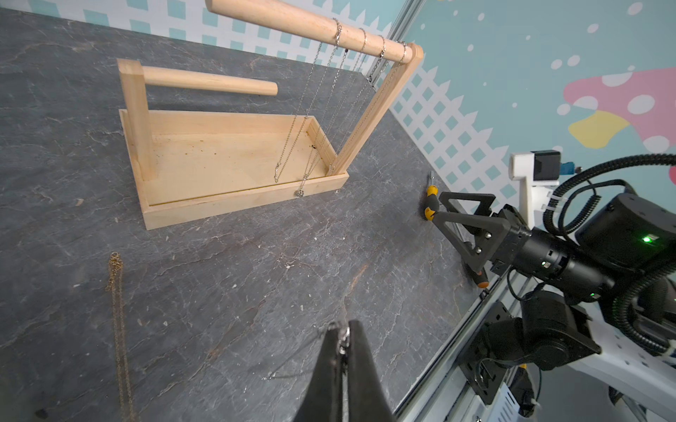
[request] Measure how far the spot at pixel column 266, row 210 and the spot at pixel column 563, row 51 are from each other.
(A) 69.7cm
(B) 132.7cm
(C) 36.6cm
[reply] A
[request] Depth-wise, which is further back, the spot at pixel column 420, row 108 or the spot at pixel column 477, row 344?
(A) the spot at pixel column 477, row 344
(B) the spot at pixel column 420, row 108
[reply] B
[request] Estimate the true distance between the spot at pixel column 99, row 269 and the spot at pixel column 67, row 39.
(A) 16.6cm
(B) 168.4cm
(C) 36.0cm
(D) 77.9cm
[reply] C
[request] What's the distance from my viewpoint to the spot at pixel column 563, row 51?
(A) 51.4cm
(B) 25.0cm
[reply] A
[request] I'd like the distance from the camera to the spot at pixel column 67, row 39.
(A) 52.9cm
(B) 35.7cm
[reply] B
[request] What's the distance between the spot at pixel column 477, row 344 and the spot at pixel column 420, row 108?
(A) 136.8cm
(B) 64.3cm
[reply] B
